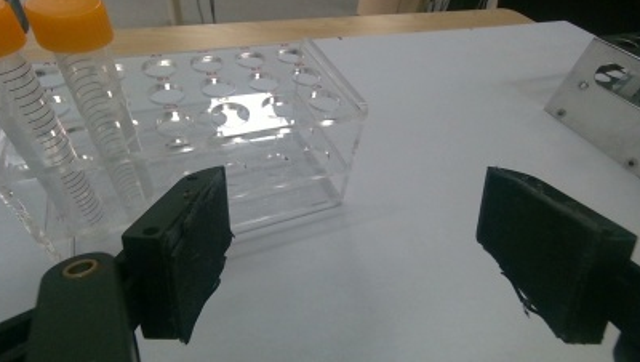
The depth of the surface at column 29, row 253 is 17 centimeters.
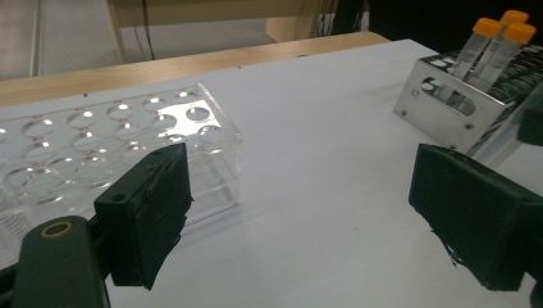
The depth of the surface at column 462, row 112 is 30 centimeters.
